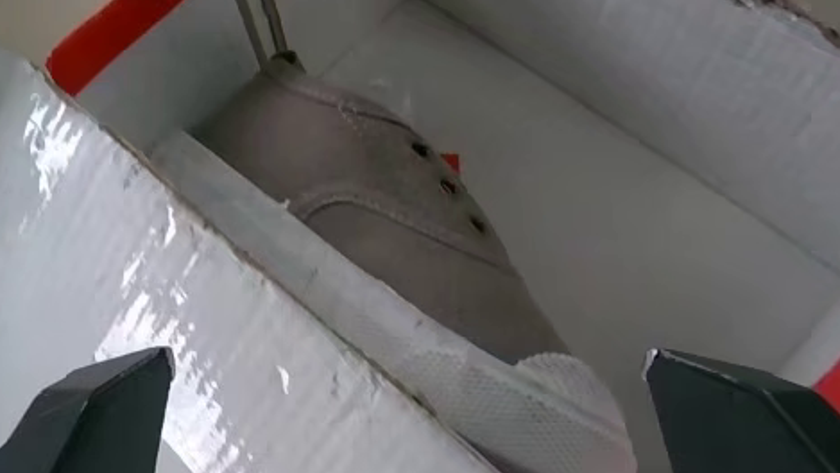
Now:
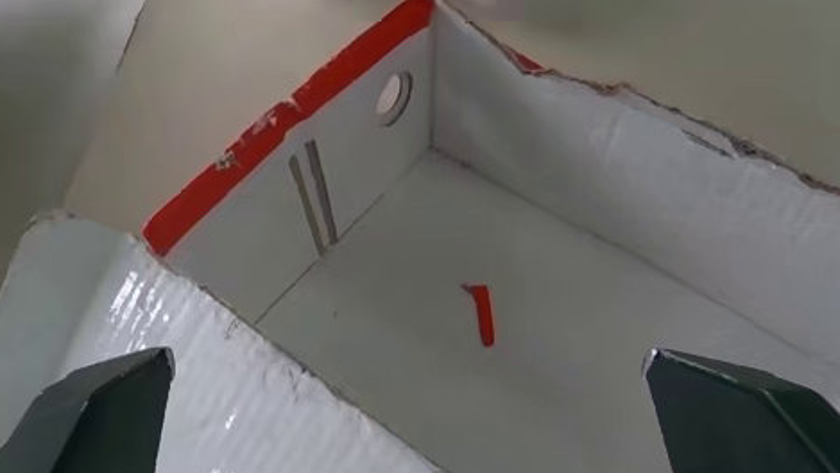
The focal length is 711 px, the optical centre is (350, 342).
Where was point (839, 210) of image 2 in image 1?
out of view
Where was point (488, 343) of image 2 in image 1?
hidden
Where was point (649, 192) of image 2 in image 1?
[648, 53]
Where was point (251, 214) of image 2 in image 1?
[182, 51]
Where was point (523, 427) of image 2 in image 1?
hidden
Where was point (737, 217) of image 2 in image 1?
[744, 83]
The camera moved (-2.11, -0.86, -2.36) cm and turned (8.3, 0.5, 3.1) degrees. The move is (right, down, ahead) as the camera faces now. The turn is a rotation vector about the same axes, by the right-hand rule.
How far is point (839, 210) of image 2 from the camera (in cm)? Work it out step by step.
Match in image 1: out of view, so can't triangulate
Depth ≈ 19.8 cm
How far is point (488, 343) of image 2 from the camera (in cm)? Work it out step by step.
Match in image 1: hidden, so can't triangulate
Depth ≈ 26.5 cm
